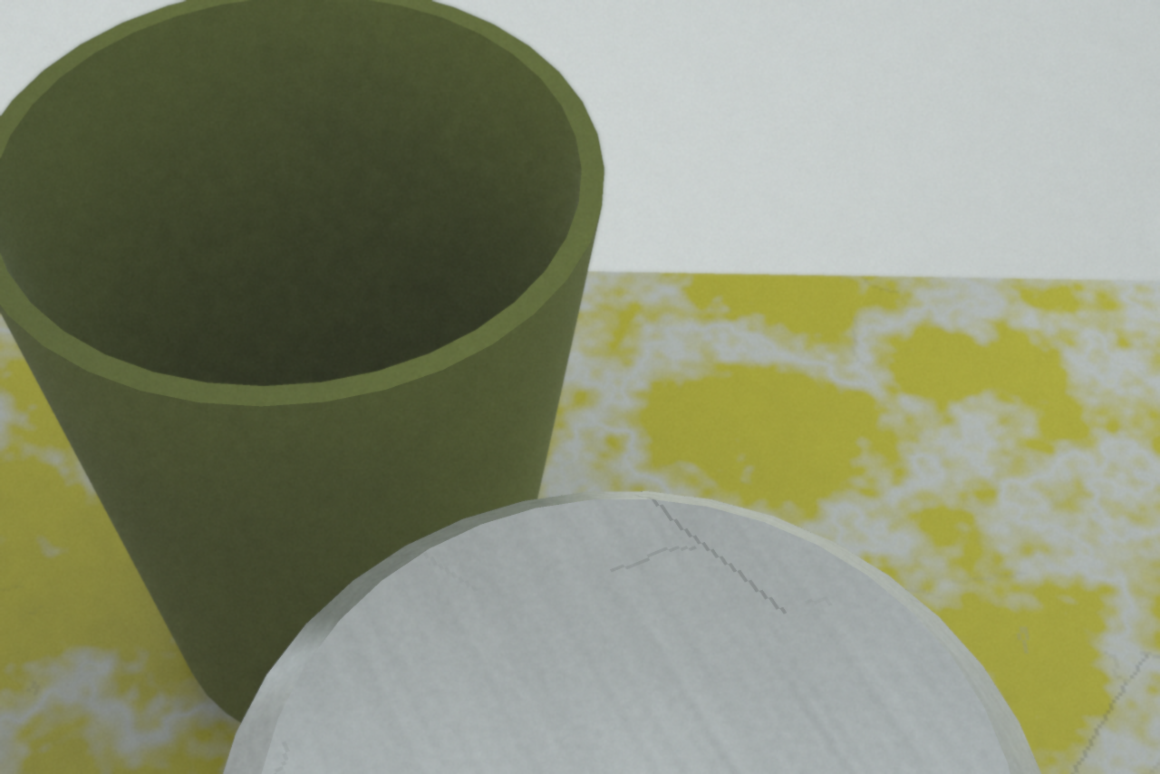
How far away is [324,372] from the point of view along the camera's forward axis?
0.286 metres

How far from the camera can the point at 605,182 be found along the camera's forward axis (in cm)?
128.0

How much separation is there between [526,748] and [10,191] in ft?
0.401

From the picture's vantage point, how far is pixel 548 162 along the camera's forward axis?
9.21 inches

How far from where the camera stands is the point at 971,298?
340 mm

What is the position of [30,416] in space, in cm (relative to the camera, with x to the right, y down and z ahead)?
(-10.1, 0.5, 31.3)

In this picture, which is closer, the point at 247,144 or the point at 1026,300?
the point at 247,144

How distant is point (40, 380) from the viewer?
8.28 inches

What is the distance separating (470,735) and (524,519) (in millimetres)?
21

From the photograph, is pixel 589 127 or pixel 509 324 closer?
pixel 509 324

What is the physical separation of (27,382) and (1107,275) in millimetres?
1033

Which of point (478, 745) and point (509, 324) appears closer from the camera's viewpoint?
point (478, 745)

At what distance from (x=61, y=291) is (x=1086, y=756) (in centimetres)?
17.2

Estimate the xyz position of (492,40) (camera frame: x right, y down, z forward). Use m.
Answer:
(-0.012, -0.048, 0.235)

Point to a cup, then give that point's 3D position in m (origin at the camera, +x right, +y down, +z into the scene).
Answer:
(295, 267), at (-0.045, -0.019, 0.271)

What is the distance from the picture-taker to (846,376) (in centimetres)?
32.5

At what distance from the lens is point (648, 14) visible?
4.659 ft

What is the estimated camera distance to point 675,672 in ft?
0.452
